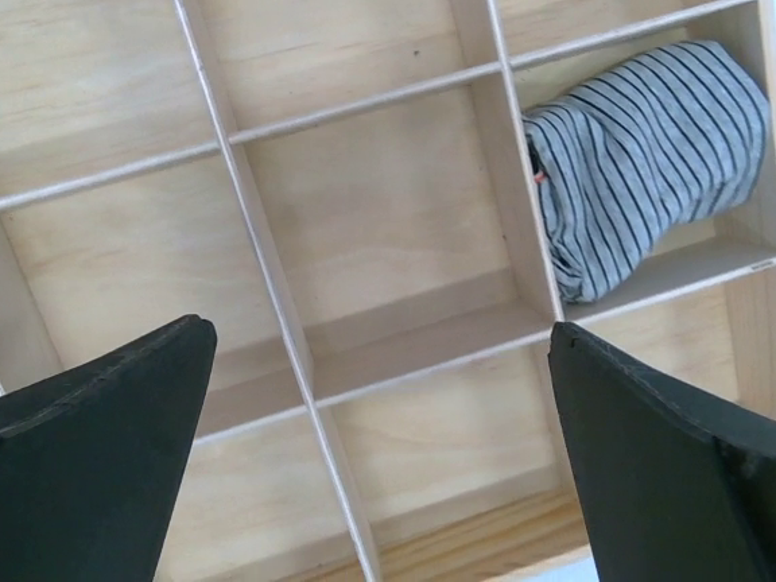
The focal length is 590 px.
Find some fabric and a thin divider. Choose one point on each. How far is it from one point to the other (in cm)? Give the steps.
Fabric: at (650, 140), depth ≈ 24.0 cm
Thin divider: at (332, 441), depth ≈ 25.7 cm
Difference across the image ≈ 18.5 cm
Depth difference = 25.7 − 24.0 = 1.7 cm
Total distance = √(difference across the image² + depth difference²) = √(18.5² + 1.7²) = 18.6 cm
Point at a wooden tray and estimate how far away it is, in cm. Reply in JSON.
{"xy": [173, 124], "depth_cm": 25.0}
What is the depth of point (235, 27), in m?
0.246
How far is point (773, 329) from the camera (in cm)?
27.6
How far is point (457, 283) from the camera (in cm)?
28.1
